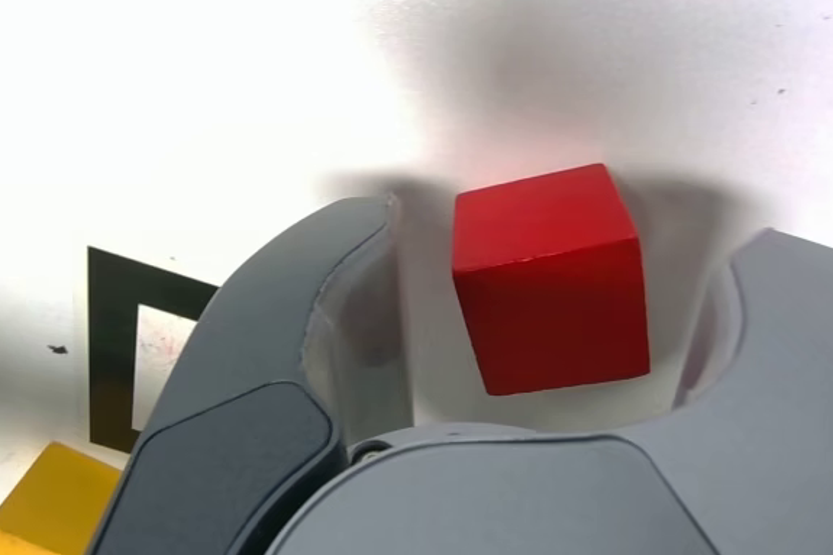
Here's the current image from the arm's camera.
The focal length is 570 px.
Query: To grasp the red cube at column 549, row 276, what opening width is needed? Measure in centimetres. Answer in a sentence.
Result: The width across the red cube at column 549, row 276 works out to 4.0cm.
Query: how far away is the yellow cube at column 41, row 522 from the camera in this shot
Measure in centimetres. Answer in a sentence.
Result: The camera sees the yellow cube at column 41, row 522 at a depth of 22.1cm.
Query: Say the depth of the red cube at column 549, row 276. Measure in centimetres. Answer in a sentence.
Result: The scene depth at the red cube at column 549, row 276 is 12.4cm.
